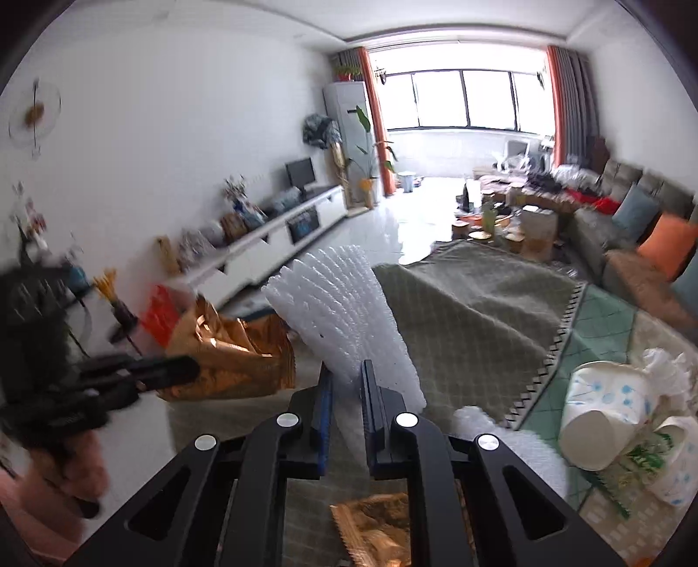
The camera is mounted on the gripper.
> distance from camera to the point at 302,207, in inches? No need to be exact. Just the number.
88
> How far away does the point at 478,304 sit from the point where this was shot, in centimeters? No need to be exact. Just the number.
25
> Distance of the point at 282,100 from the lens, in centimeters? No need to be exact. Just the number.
219
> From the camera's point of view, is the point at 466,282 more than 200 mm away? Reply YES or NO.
YES.
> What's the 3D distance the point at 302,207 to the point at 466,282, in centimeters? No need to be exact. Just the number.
214
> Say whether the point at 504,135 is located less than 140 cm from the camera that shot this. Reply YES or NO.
NO.
